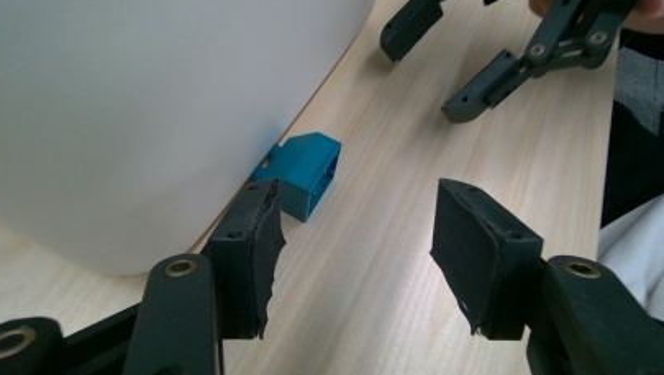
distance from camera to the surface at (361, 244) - 17.7 cm
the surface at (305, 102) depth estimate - 19.8 cm
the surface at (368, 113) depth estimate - 22.0 cm
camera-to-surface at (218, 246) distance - 7.4 cm
